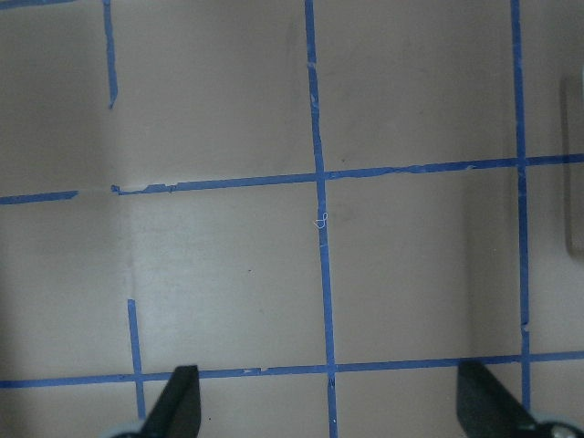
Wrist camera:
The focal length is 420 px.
Question: Tell me the distance between the camera and the point at (276, 235). Report lengths in cm.
Answer: About 52.0 cm

Question: What's the depth of the point at (228, 314) in this frame? Report lengths in cm.
Answer: About 53.0 cm

Question: Kindly provide the distance between the point at (294, 82) and the point at (30, 109). Report lengths in cm.
Answer: About 32.7 cm

Question: Roughly how far is the point at (276, 235) from the point at (490, 41) in the actual scene? Report lengths in cm.
Answer: About 33.8 cm

Question: Depth of the point at (30, 109) from the viewer? Report lengths in cm.
Answer: About 52.1 cm

Question: Depth to the point at (99, 100), please. Report lengths in cm.
Answer: About 51.7 cm

